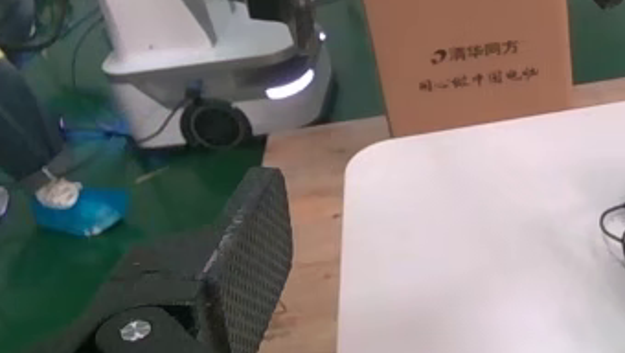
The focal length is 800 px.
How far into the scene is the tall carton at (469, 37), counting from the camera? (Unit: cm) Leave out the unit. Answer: 151
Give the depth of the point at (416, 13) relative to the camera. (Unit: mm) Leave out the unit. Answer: 1501
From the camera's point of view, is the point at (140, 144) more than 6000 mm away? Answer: No
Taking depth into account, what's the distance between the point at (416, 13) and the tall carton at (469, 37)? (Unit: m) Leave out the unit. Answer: 0.11
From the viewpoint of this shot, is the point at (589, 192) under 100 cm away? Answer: Yes
